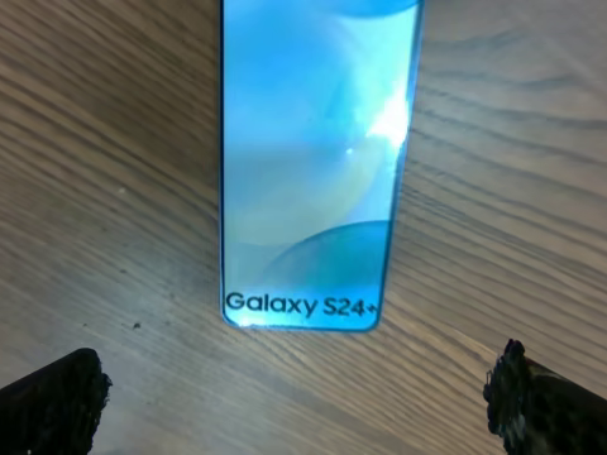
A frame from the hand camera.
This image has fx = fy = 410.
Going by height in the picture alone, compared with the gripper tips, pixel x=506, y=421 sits lower.
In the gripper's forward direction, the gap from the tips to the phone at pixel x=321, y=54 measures 3.8 inches.
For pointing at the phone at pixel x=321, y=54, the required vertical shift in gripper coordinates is up.
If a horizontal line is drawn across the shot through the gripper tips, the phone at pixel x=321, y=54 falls above it.
